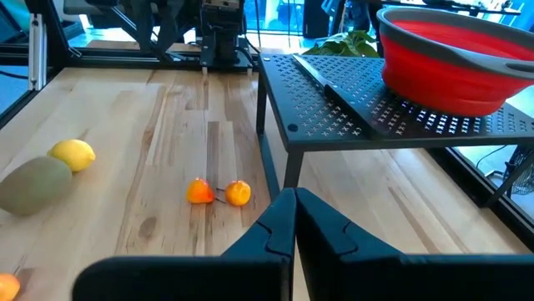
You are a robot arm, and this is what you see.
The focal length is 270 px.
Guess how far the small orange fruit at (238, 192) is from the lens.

341 mm

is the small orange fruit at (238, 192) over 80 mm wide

No

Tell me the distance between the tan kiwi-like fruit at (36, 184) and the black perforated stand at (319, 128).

316 mm

